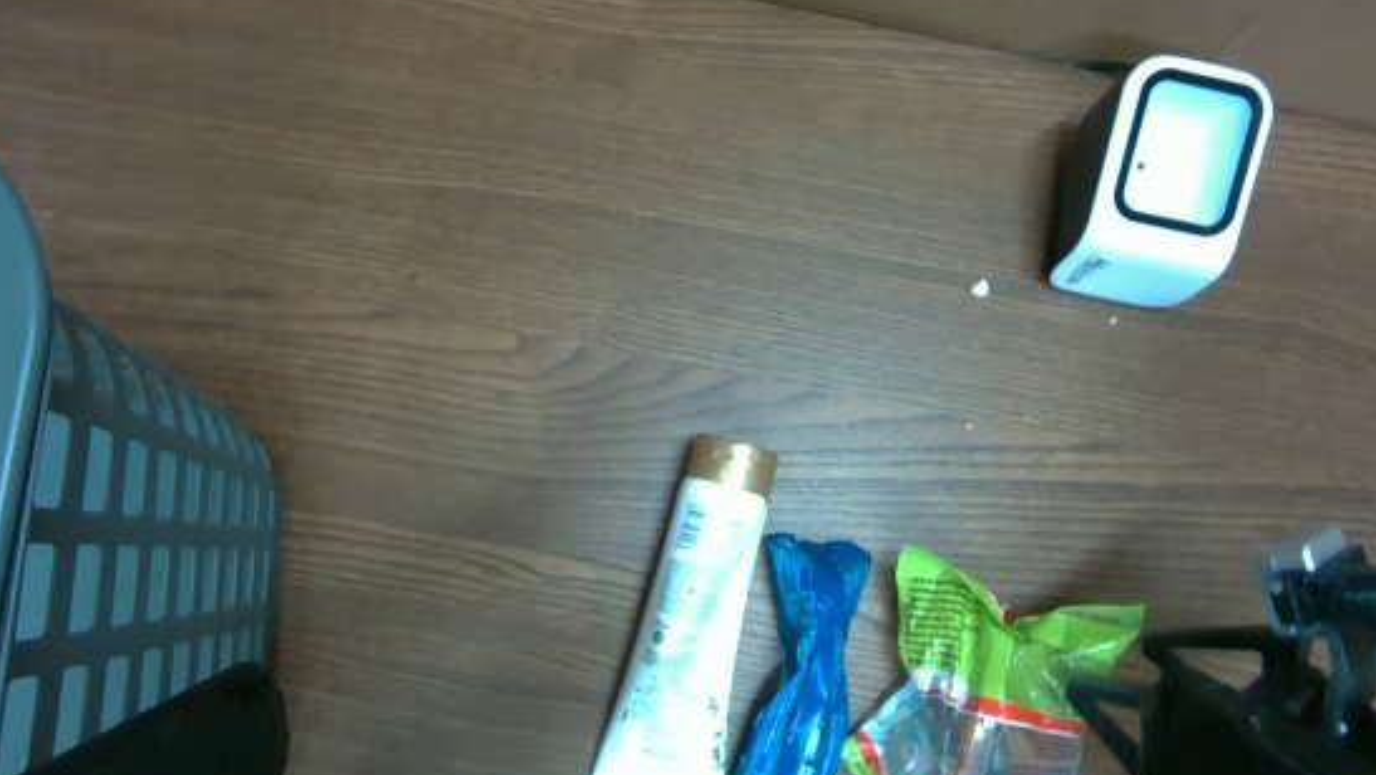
Quick one: depth of the scanner @ [1163, 179]? (in centimeters) Use a full sentence.
=> The depth of the scanner @ [1163, 179] is 46 centimeters.
Width across the scanner @ [1163, 179], please. (in centimeters) Use a full sentence.
=> The width across the scanner @ [1163, 179] works out to 9 centimeters.
Tell me the distance from the camera to the grey slatted basket @ [44, 547]. (in centimeters) Use a full sentence.
=> The z-distance from the camera to the grey slatted basket @ [44, 547] is 23 centimeters.
